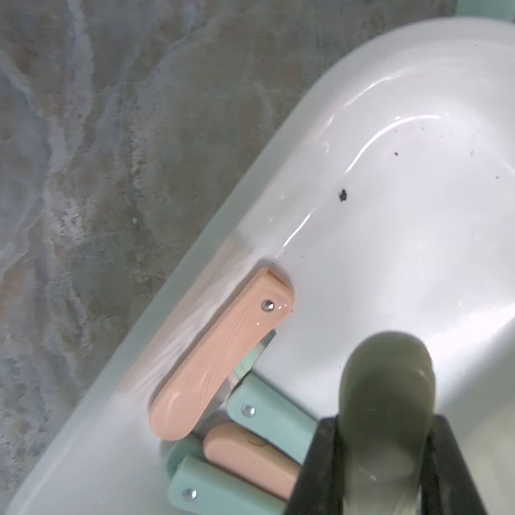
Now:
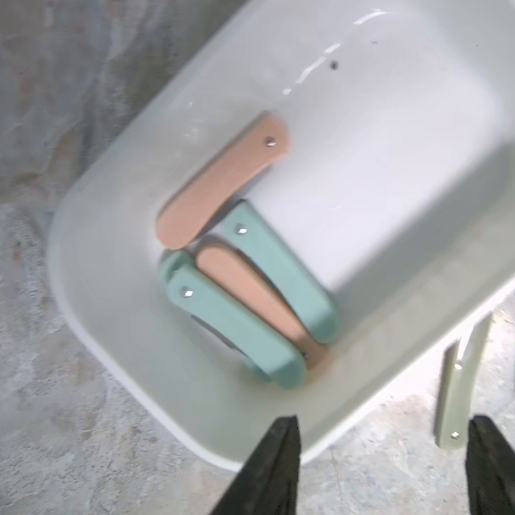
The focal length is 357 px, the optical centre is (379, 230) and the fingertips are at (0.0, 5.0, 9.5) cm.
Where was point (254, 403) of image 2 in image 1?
out of view
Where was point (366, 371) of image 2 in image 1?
out of view
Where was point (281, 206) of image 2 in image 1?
[296, 365]
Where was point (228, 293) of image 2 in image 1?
[244, 483]
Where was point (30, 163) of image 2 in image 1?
out of view
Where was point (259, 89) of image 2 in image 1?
[254, 246]
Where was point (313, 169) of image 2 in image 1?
[331, 326]
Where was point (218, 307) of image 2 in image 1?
[230, 504]
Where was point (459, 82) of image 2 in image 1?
out of view
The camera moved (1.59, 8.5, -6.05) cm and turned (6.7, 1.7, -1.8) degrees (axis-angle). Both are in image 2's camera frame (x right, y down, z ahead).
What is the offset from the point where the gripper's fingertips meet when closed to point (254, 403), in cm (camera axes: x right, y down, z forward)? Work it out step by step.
Match in image 1: out of view, so can't triangulate
Depth ≈ 21.6 cm
Right of the camera ≈ -7.5 cm
Down from the camera ≈ 9.8 cm
From the fingertips = (right, down, depth) − fingertips = (-7.5, 9.8, 21.6) − (0.0, 5.0, 9.5) = (-7.5, 4.8, 12.1) cm
If I closed now, would that point be between the fingertips? no
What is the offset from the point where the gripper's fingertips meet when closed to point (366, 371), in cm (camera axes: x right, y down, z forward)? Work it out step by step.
Match in image 1: out of view, so can't triangulate
Depth ≈ 20.0 cm
Right of the camera ≈ -0.7 cm
Down from the camera ≈ 7.4 cm
From the fingertips = (right, down, depth) − fingertips = (-0.7, 7.4, 20.0) − (0.0, 5.0, 9.5) = (-0.7, 2.4, 10.5) cm
If I closed now, would that point be between the fingertips? no
